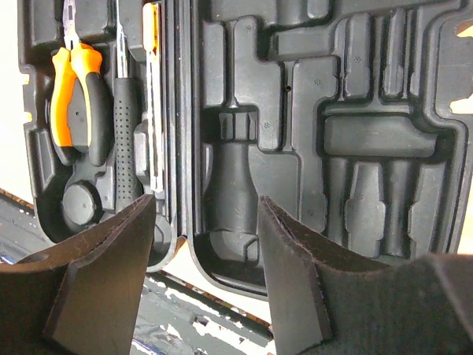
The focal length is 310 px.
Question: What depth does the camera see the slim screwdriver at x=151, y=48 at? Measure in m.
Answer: 0.202

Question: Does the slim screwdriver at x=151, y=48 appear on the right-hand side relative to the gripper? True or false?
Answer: false

